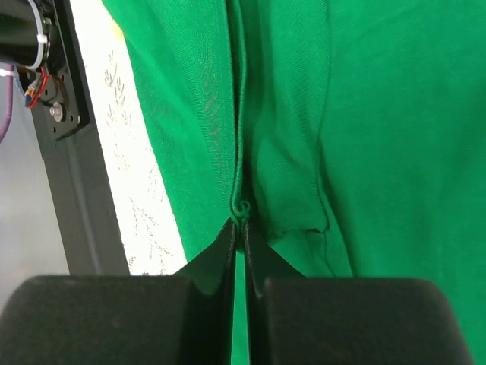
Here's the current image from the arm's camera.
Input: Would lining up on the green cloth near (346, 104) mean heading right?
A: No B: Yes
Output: B
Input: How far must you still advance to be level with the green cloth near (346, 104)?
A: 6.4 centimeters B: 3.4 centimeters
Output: B
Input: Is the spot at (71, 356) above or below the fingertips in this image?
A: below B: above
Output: A
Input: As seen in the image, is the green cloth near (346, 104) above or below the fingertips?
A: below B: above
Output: B
